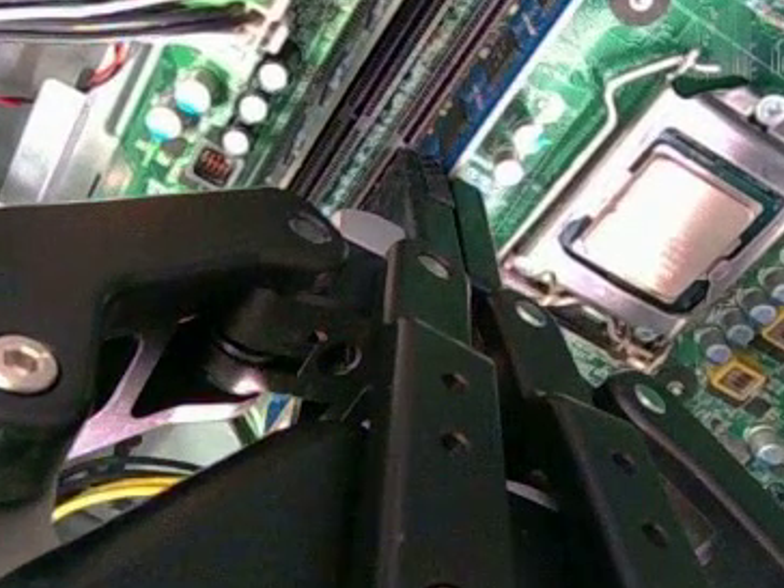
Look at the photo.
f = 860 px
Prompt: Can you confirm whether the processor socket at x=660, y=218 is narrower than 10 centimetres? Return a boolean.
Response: True

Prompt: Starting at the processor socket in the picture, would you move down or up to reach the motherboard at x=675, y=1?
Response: Up.

